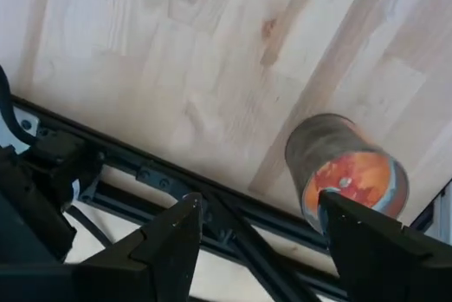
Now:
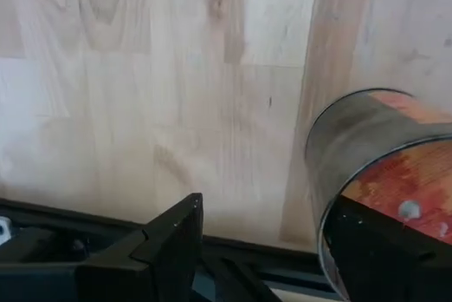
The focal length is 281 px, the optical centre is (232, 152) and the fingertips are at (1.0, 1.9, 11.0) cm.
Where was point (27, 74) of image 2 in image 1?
[101, 9]
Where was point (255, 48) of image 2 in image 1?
[282, 62]
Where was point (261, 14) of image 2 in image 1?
[294, 45]
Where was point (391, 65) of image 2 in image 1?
[351, 103]
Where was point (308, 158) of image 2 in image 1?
[292, 143]
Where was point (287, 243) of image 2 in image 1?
[250, 192]
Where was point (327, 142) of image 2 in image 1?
[313, 137]
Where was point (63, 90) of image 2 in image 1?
[129, 35]
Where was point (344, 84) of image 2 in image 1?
[323, 105]
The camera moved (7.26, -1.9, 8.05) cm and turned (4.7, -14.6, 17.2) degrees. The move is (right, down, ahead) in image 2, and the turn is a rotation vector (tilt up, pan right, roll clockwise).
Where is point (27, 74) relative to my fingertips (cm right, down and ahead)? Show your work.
In image 1: (101, 9)
Lens distortion: small
Corrected for the turn = (101, 9) rotated by (-4.7, 14.6, -17.2) degrees = (154, 77)
Parallax in x = 154 - 27 = 127 px
Pixels from centre = 154 - 232 = -78 px
Depth = (focal length * move right - pixels from centre * move ahead) / parallax = (281 * 7.26 - (-78) * 8.05) / 127 = (2040.06 - (-627.9)) / 127 = 2667.96 / 127 = 21.0 cm
Right of the camera ~ -15.5 cm
Down from the camera ~ -5.9 cm
Offset = (right, down, depth) - fingertips = (-15.5, -5.9, 21.0) - (1.0, 1.9, 11.0) = (-16.5, -7.8, 10.0) cm
Would closing now pinch that exact spot? no
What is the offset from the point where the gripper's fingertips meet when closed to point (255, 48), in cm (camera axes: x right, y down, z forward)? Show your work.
In image 1: (282, 62)
Lens distortion: small
Corrected for the turn = (282, 62) rotated by (-4.7, 14.6, -17.2) degrees = (330, 59)
Parallax in x = 330 - 255 = 75 px
Pixels from centre = 330 - 232 = 98 px
Depth = (focal length * move right - pixels from centre * move ahead) / parallax = (281 * 7.26 - 98 * 8.05) / 75 = (2040.06 - 788.9) / 75 = 1251.16 / 75 = 16.7 cm
Right of the camera = (x - centre x) * depth / focal length = (255 - 232) * 16.7 / 281 = 1.4 cm
Down from the camera = (y - centre y) * depth / focal length = (48 - 152) * 16.7 / 281 = -6.2 cm
Offset = (right, down, depth) - fingertips = (1.4, -6.2, 16.7) - (1.0, 1.9, 11.0) = (0.4, -8.1, 5.7) cm
Would closing now pinch that exact spot? no
